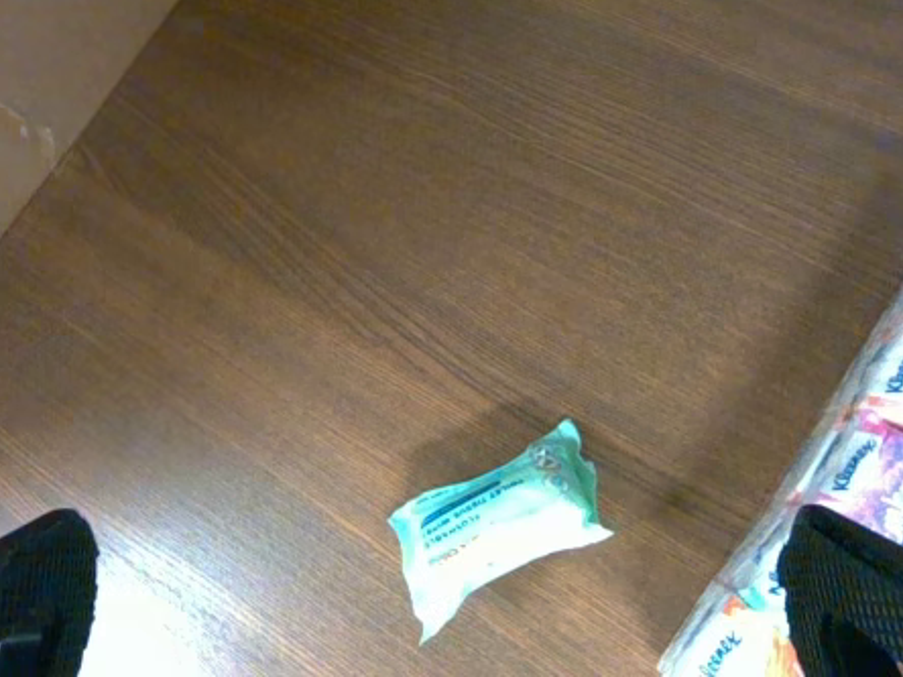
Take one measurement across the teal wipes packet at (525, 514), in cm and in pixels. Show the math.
Physical size: about 11.3 cm
Endpoints: (405, 577), (595, 479)
Size in pixels = sqrt((595 - 405)^2 + (577 - 479)^2) = 214 px
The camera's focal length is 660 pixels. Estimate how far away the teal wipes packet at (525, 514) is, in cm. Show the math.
Distance = focal length * physical size / size in pixels = 660 * 11.3 / 214 = 34.9 cm
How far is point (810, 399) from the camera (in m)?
0.370
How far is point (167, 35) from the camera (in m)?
0.539
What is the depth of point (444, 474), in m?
0.395
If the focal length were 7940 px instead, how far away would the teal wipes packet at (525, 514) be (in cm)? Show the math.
Distance = focal length * physical size / size in pixels = 7940 * 11.3 / 214 = 419.3 cm
